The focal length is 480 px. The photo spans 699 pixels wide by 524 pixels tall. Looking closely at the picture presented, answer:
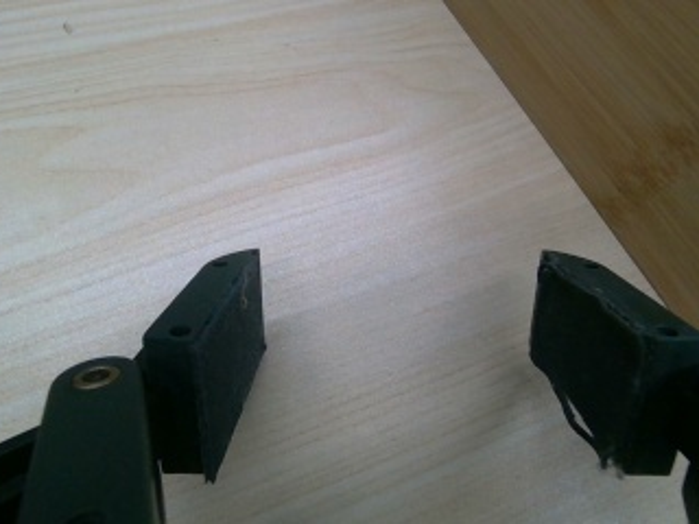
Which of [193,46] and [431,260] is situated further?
[193,46]

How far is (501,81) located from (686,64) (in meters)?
0.063

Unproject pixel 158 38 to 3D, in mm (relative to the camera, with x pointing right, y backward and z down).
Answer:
(-61, -152, -71)

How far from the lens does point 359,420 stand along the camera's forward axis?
0.332 ft

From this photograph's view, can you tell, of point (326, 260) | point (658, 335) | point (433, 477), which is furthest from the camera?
point (326, 260)

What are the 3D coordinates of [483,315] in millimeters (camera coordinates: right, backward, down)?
(32, -114, 13)

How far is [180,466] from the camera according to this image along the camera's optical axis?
70 millimetres

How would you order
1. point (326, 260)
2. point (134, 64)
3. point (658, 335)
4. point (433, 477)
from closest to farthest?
point (658, 335) → point (433, 477) → point (326, 260) → point (134, 64)

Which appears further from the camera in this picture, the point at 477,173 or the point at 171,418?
the point at 477,173

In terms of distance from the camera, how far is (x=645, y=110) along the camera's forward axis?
0.106 meters

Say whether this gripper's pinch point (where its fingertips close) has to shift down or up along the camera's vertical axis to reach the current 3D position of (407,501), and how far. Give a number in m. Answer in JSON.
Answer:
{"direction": "down", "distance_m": 0.040}

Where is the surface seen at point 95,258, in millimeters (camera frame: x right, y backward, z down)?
(-61, -115, -1)

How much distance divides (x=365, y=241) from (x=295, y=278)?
2.0cm

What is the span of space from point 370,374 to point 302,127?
74mm

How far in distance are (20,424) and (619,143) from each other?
0.149m

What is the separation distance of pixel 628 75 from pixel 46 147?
149 mm

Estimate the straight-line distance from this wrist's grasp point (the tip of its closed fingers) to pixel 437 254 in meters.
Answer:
0.016

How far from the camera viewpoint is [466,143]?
0.138 meters

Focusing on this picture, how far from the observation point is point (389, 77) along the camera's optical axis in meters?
0.149

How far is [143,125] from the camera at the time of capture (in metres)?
0.135

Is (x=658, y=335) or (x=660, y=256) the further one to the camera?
(x=660, y=256)

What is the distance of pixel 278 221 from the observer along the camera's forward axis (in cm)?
12.2

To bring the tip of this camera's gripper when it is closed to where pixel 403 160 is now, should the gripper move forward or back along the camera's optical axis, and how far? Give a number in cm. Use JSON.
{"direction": "forward", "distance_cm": 2.1}

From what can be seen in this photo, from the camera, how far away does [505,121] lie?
0.144 m

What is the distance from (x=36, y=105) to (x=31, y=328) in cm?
6.9

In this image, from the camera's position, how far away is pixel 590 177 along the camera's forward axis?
0.128m

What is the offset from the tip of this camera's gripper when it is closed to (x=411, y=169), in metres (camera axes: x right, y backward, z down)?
(0.005, -0.020, -0.034)
